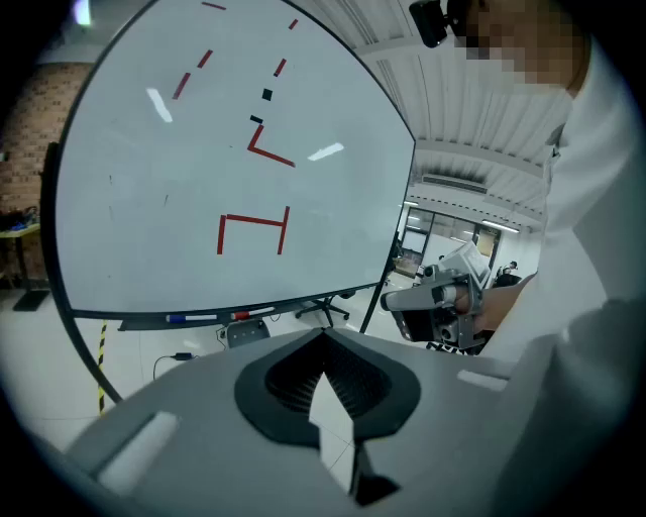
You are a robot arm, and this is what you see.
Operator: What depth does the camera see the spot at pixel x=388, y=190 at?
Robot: 64.2 cm
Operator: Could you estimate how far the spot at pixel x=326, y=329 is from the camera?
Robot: 10.3 cm
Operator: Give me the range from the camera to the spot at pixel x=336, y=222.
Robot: 48.5 cm
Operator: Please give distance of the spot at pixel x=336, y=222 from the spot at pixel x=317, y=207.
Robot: 9.6 cm
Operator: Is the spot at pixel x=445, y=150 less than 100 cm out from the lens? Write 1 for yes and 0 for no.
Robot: 0
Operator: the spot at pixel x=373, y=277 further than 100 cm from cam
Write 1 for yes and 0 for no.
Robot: 0
